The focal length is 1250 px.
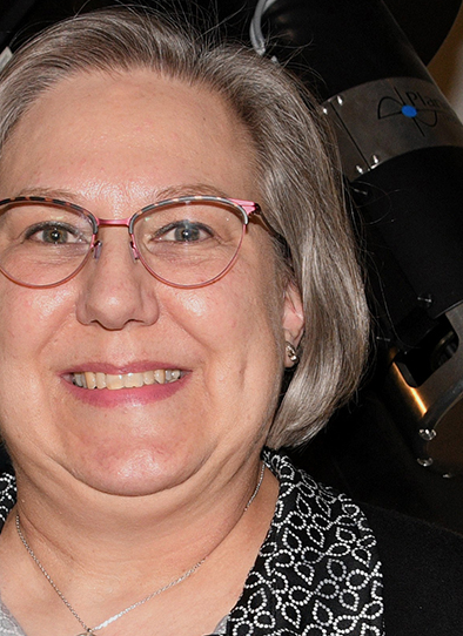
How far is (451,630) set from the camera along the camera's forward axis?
1042 millimetres

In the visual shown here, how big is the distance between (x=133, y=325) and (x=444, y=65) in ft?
7.01

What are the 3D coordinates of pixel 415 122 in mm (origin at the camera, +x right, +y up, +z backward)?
(181, 192, -1274)

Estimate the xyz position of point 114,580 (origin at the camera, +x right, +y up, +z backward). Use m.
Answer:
(-0.11, -0.25, -1.16)

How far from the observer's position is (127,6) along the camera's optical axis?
1.32m

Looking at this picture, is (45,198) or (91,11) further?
(91,11)

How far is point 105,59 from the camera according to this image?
1221 millimetres

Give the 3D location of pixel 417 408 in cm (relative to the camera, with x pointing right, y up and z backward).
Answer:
(18, -9, -121)

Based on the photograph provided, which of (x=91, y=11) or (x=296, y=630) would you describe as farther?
(x=91, y=11)

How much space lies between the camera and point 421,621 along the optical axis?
1.06m

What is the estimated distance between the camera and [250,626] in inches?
40.9

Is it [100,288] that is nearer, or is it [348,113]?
[100,288]

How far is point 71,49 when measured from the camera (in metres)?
1.23

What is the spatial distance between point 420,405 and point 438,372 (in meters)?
0.05

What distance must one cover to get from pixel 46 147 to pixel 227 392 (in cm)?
29

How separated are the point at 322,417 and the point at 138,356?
0.98 feet

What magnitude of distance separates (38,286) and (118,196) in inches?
4.2

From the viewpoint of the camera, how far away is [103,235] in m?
1.10

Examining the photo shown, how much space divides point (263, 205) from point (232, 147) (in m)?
0.06

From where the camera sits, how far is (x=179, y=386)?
1092 mm

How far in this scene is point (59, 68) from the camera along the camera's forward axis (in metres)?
1.22
